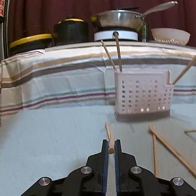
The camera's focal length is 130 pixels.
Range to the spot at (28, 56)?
62 cm

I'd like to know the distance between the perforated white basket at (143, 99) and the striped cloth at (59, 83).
39 cm

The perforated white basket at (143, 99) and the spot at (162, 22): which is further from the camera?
the spot at (162, 22)

